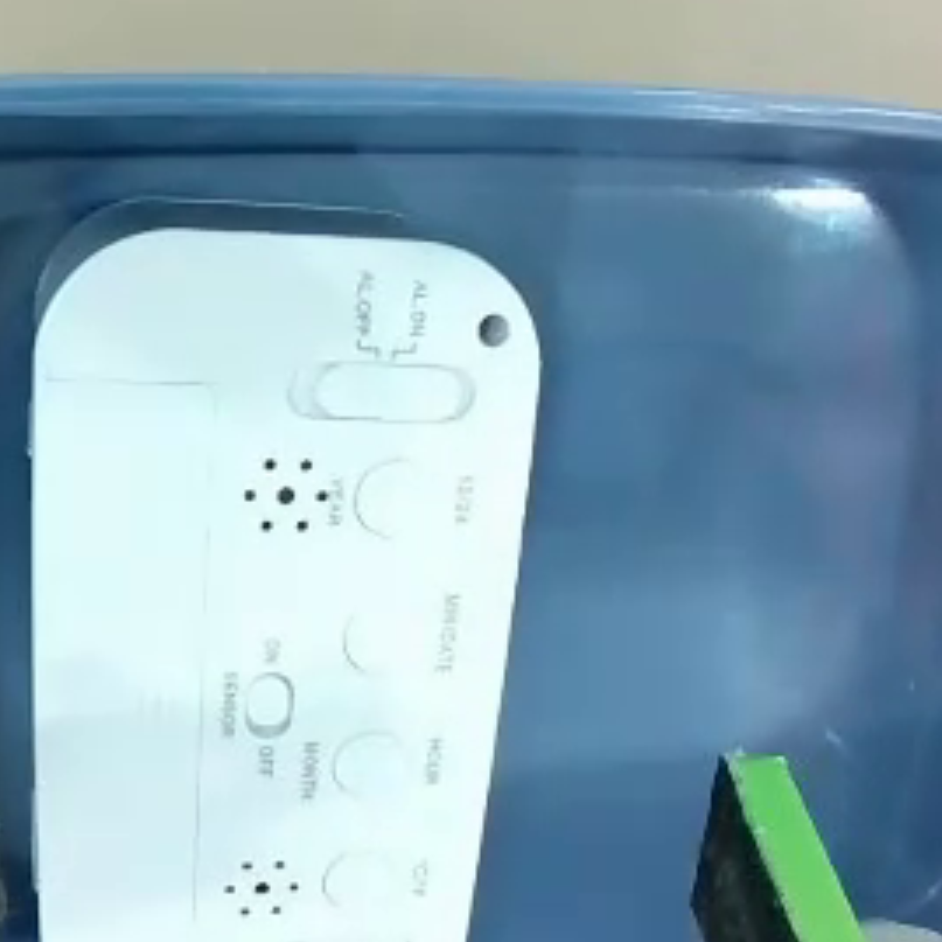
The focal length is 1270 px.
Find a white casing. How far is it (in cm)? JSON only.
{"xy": [285, 425], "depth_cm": 16.7}
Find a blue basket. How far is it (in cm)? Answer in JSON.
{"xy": [901, 372], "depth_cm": 24.0}
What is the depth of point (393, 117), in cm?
12.9
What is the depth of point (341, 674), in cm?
17.8
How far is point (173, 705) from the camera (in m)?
0.17
